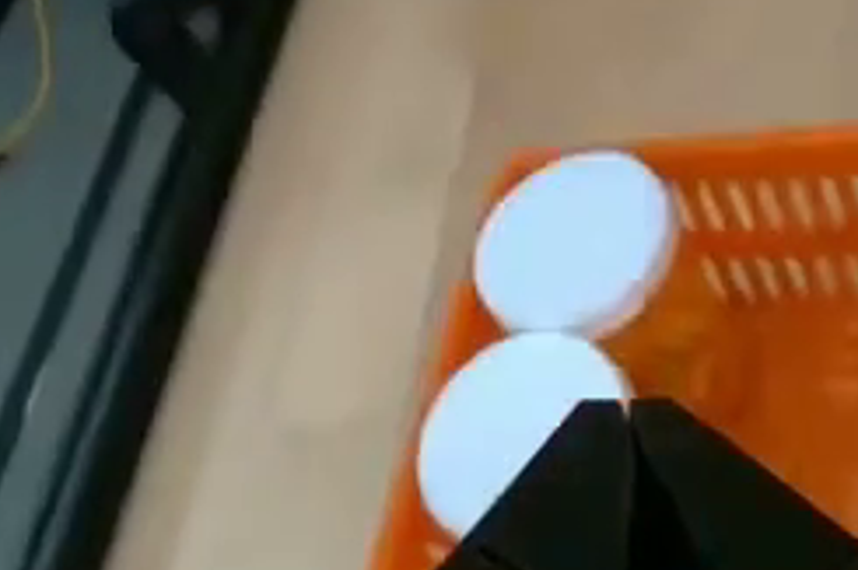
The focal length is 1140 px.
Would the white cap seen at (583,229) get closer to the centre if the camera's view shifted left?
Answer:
no
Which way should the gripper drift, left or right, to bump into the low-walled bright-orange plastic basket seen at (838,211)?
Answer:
right
